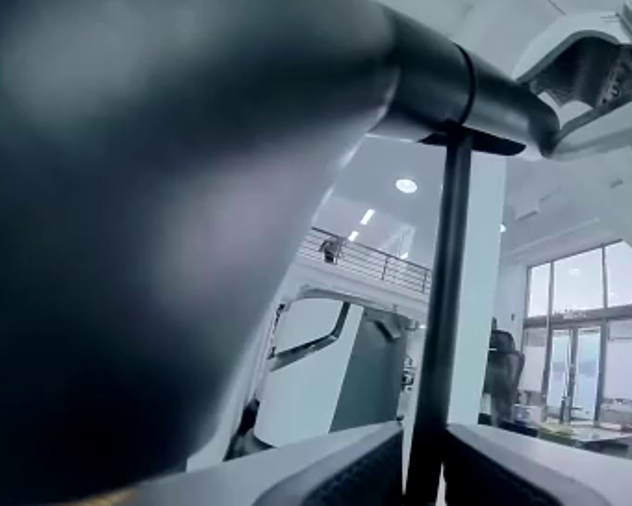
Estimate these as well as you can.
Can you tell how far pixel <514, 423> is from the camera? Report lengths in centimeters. Close to 97.7 centimeters.
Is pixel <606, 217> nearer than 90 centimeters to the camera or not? no
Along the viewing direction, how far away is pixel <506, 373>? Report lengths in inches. The depth is 65.1 inches.
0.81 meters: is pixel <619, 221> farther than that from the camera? yes
